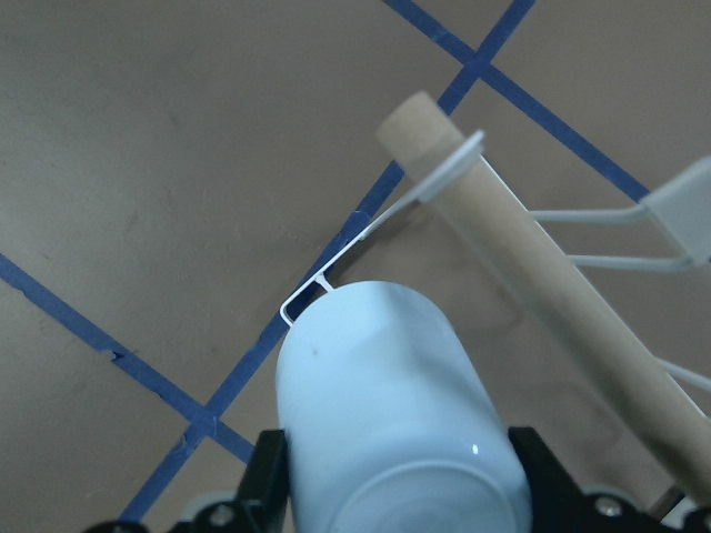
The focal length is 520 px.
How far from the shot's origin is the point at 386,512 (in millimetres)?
121

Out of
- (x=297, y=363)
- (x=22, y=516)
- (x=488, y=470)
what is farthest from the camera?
(x=22, y=516)

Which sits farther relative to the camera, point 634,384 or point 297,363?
point 297,363

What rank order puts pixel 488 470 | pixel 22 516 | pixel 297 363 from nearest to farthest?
pixel 488 470 < pixel 297 363 < pixel 22 516

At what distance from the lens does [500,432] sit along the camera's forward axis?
133 mm

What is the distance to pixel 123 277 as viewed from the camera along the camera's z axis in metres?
0.27

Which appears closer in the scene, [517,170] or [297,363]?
[297,363]

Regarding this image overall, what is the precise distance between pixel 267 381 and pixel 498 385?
0.403 ft

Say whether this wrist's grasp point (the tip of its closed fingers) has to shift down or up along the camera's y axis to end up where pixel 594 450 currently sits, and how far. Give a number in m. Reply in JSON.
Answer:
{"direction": "down", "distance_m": 0.042}

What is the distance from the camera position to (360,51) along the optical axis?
0.910 feet

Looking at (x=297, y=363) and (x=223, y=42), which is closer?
(x=297, y=363)

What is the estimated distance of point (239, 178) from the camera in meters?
0.27

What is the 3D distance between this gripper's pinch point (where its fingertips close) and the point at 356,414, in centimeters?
3.7

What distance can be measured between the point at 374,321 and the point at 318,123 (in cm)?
14.7

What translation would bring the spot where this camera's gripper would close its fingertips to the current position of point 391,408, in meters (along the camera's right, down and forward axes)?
(-0.003, -0.022, -0.030)

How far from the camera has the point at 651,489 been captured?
0.28 meters

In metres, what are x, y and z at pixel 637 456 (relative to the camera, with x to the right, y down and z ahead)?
(0.152, 0.104, 0.281)

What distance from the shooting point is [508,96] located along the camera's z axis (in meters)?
0.28

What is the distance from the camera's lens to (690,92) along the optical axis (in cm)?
28.8

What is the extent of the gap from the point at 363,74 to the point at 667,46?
17.1 centimetres

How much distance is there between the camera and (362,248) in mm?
274

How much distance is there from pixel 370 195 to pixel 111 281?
0.14 m

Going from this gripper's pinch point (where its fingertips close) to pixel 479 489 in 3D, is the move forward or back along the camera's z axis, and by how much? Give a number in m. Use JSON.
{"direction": "back", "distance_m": 0.039}

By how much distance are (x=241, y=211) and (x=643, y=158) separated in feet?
0.73

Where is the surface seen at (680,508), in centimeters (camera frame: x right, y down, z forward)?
(17.6, 13.2, 27.9)

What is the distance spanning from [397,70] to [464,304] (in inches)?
5.17

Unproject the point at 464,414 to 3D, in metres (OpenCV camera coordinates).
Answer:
(0.027, 0.037, 0.130)
